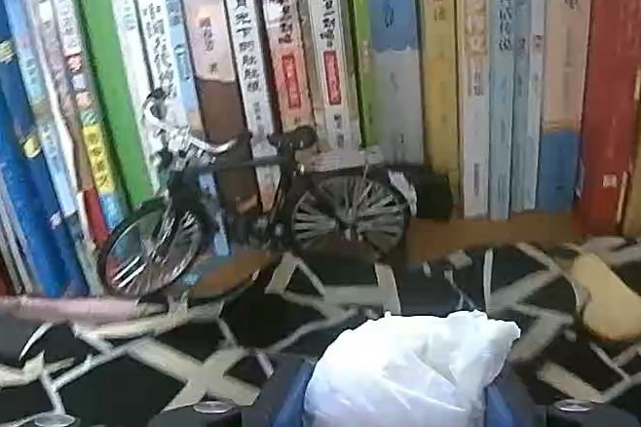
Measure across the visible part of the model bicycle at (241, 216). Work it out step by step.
Actual size ~ 13.2 cm
Endpoints: (155, 196), (392, 253)
Apparent size = sqrt((392 - 155)**2 + (253 - 196)**2) = 244 px
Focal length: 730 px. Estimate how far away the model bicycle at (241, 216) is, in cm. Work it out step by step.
Distance from the camera = focal length * actual size / apparent size = 730 * 13.2 / 244 = 39.5 cm
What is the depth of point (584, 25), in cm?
36.6
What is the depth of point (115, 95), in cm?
35.0
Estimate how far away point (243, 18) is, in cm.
34.4
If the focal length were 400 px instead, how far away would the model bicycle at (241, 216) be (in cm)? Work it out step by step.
Distance from the camera = focal length * actual size / apparent size = 400 * 13.2 / 244 = 21.6 cm
